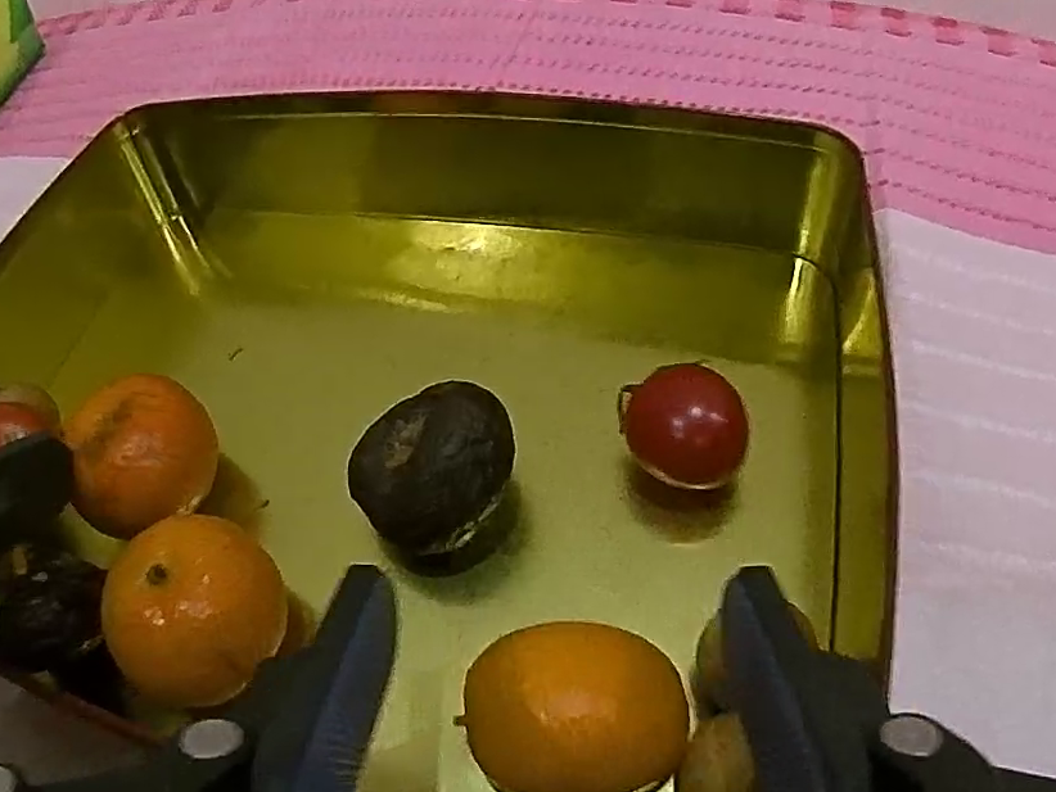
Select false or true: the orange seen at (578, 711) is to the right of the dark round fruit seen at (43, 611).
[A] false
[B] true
[B] true
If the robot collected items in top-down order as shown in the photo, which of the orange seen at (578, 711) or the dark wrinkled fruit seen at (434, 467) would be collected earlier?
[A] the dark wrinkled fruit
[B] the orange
[A] the dark wrinkled fruit
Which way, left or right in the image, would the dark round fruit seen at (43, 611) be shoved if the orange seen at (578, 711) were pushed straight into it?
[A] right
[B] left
[B] left
